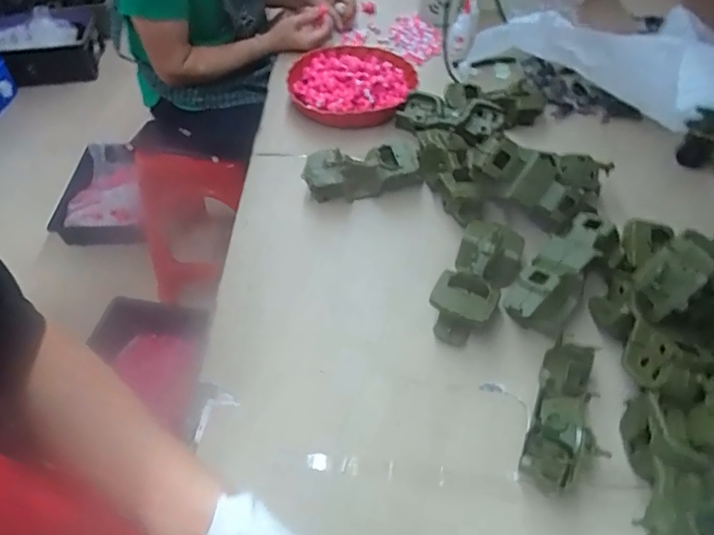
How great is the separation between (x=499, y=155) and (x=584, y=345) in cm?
28.4

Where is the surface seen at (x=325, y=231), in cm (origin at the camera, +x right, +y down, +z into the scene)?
(-4.8, -5.3, 80.3)

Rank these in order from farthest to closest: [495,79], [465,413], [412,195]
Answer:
1. [495,79]
2. [412,195]
3. [465,413]

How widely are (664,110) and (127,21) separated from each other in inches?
40.90

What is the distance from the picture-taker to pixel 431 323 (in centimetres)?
67.4

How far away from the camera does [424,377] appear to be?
650 millimetres

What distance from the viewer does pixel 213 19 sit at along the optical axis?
41.61 inches

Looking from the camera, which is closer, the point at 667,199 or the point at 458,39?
the point at 667,199

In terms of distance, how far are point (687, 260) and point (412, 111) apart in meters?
0.533

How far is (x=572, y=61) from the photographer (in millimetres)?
937

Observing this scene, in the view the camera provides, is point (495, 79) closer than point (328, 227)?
No

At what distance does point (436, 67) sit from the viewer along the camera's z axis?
1.081 meters

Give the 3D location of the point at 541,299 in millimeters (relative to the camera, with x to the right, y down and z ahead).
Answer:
(225, 39, 651)

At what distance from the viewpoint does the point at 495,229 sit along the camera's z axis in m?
0.715

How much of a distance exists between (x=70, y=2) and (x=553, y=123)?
2.324 meters

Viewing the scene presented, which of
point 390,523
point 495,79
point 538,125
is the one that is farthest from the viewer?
point 495,79

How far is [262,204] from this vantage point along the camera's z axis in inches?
32.90

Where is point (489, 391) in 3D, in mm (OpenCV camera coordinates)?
(157, 147, 634)

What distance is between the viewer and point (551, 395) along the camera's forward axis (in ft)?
1.978

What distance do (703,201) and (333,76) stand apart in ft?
2.212

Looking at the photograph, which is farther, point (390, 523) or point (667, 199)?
point (667, 199)

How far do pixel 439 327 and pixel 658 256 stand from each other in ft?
0.840

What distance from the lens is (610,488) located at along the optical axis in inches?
21.67
